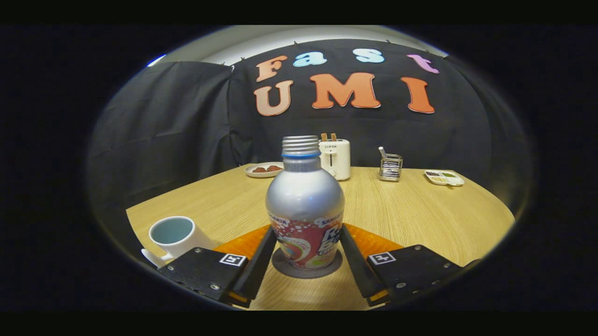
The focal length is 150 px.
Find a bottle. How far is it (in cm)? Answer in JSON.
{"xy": [304, 195], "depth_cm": 10.4}
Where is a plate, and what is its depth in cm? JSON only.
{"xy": [268, 174], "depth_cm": 64.5}
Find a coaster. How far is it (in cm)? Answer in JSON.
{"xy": [283, 266], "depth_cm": 15.8}
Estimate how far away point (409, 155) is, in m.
0.672
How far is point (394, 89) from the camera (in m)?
0.598
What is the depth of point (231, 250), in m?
0.087
